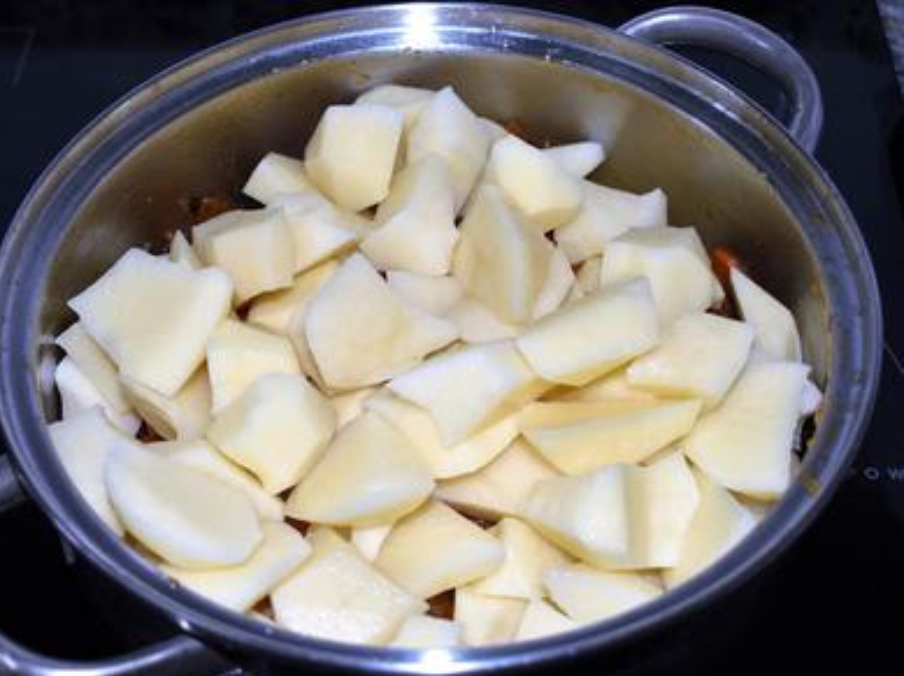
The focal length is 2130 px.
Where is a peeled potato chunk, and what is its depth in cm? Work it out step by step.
Pixel: (605, 430)
Opposite edges: (526, 437), (696, 419)
Span in the image = √((696 - 526)² + (437 - 419)²) = 171 px
Actual span ≈ 4.9 cm
Distance from the camera = focal length × actual span / span in the image = 2130 × 4.9 / 171 = 61.0 cm
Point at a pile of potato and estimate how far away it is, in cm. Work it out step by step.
Pixel: (428, 386)
Opposite edges: (59, 386), (812, 393)
Span in the image = √((812 - 59)² + (393 - 386)²) = 753 px
Actual span ≈ 21.8 cm
Distance from the camera = focal length × actual span / span in the image = 2130 × 21.8 / 753 = 61.7 cm
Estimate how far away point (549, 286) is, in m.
0.651
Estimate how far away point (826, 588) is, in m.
0.643
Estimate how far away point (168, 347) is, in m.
0.626
